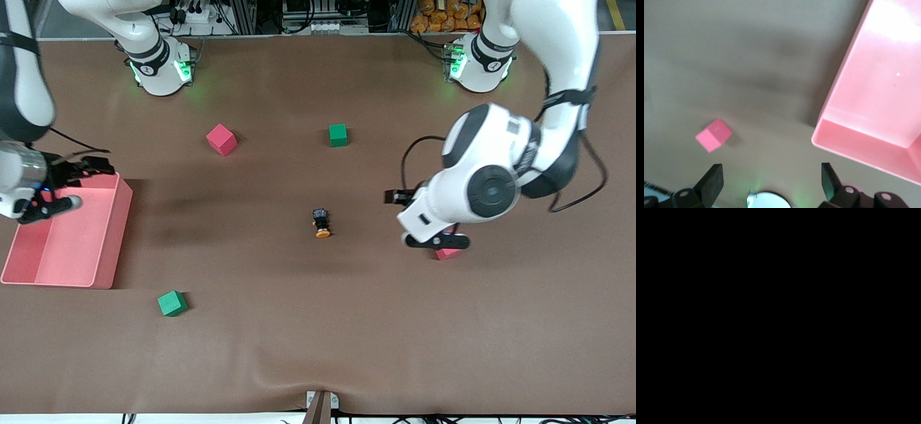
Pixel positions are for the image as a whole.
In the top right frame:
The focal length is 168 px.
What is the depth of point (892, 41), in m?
0.31
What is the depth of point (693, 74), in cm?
45.4
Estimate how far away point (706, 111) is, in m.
0.50
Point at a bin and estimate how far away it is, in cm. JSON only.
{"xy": [852, 108], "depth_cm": 38.5}
